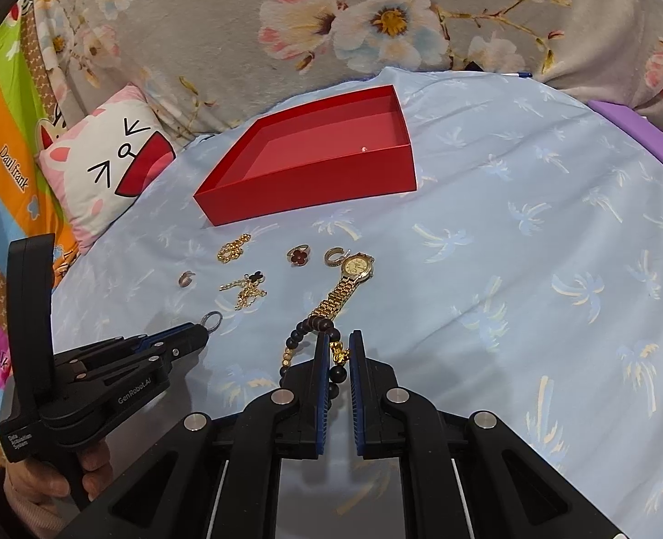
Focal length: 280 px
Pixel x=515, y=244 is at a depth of 17.9 cm.
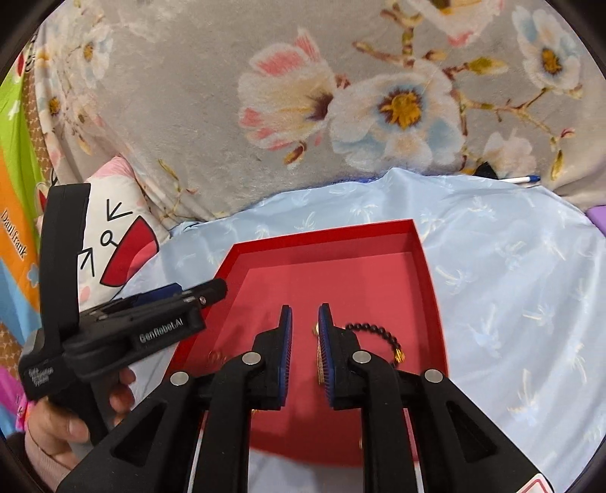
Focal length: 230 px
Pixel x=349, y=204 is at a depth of 35.1 cm.
